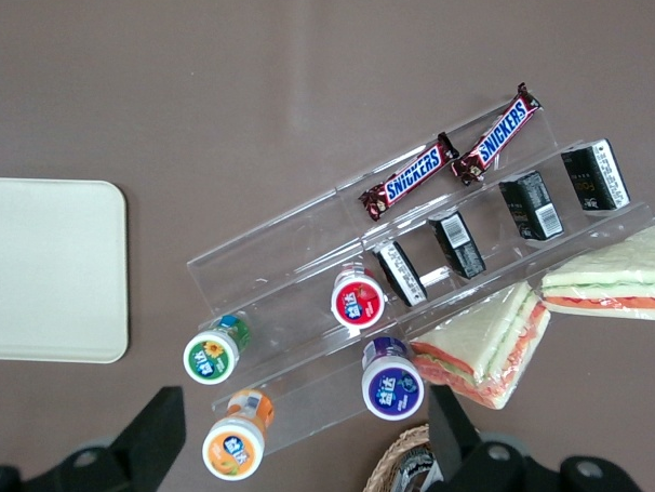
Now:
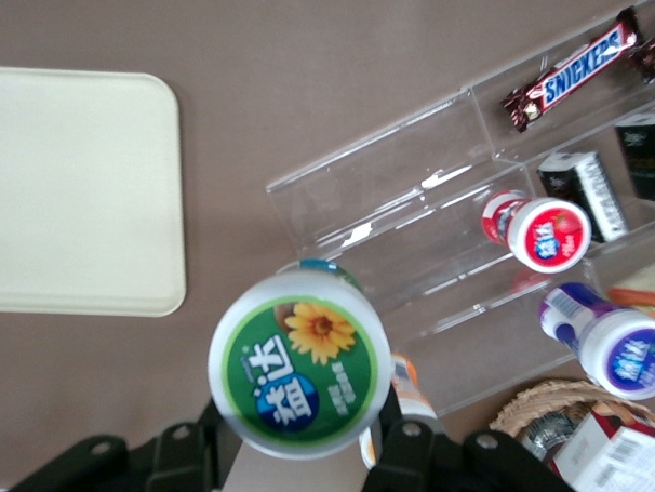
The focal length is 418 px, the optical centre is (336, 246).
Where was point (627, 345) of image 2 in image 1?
[382, 380]
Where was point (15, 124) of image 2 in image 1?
[8, 217]
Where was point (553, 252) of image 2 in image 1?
[358, 313]
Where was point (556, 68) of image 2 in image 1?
[395, 174]
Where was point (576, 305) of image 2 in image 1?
[374, 352]
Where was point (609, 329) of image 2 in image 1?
[372, 367]
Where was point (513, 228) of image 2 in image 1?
[331, 296]
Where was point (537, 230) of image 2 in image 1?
[345, 298]
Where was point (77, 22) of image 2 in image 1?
[57, 145]
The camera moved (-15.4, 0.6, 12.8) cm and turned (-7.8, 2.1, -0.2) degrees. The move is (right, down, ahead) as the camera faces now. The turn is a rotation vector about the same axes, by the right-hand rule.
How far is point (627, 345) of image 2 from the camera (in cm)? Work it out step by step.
Same point in image 1: (382, 380)
Lens distortion: small
With the camera's turn undone = (382, 380) rotated by (7.8, -2.1, 0.2) degrees = (365, 319)
Shift in x = 365 - 627 = -262 px
Pixels from centre = 365 - 336 = 29 px
Depth = (focal length · move right - pixels from centre · move ahead) / shift = (418 · (-15.4) - 29 · 12.8) / (-262) = (-6437.2 - 371.2) / (-262) = -6808.4 / (-262) = 26.0 cm
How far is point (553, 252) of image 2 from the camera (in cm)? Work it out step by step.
Same point in image 1: (358, 313)
Lens distortion: small
With the camera's turn undone = (358, 313) rotated by (7.8, -2.1, 0.2) degrees = (342, 256)
Shift in x = 342 - 553 = -211 px
Pixels from centre = 342 - 336 = 6 px
Depth = (focal length · move right - pixels from centre · move ahead) / shift = (418 · (-15.4) - 6 · 12.8) / (-211) = (-6437.2 - 76.8) / (-211) = -6514 / (-211) = 30.9 cm
